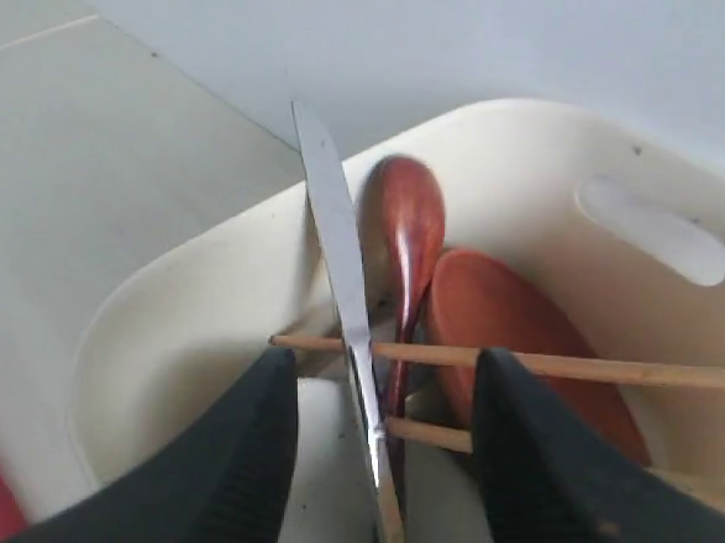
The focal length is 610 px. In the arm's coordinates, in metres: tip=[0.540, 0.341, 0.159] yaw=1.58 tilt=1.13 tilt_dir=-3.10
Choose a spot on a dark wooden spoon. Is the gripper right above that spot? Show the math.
Dark wooden spoon: at (404, 228)
Where the gripper would land: below the picture
Offset right in the picture: about 0.004 m
Offset up in the picture: about 0.118 m
Picture right, in the arm's axes = (cos(yaw), sin(yaw)) = (cos(1.58), sin(1.58)) = (-0.009, 1.000)
Picture up, in the arm's axes = (-sin(yaw), cos(yaw)) = (-1.000, -0.009)
Move = offset right * picture right + offset up * picture up = 0.004 * (-0.009, 1.000) + 0.118 * (-1.000, -0.009) = (-0.118, 0.003) m
Target = tip + move = (0.540, 0.341) + (-0.118, 0.003) = (0.422, 0.344) m
Length of the move = sqrt((-0.118)^2 + 0.003^2) = 0.118 m
Lined up (within 0.02 m)? 0.118 >= 0.02, so no
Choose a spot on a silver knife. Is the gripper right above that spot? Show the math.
Silver knife: at (339, 272)
Where the gripper would land: below the picture
Offset right in the picture: about -0.021 m
Offset up in the picture: about 0.092 m
Picture right, in the arm's axes = (cos(yaw), sin(yaw)) = (cos(1.58), sin(1.58)) = (-0.009, 1.000)
Picture up, in the arm's axes = (-sin(yaw), cos(yaw)) = (-1.000, -0.009)
Move = offset right * picture right + offset up * picture up = -0.021 * (-0.009, 1.000) + 0.092 * (-1.000, -0.009) = (-0.092, -0.022) m
Target = tip + move = (0.540, 0.341) + (-0.092, -0.022) = (0.448, 0.319) m
Length of the move = sqrt((-0.092)^2 + (-0.022)^2) = 0.095 m
Lined up (within 0.02 m)? 0.095 >= 0.02, so no
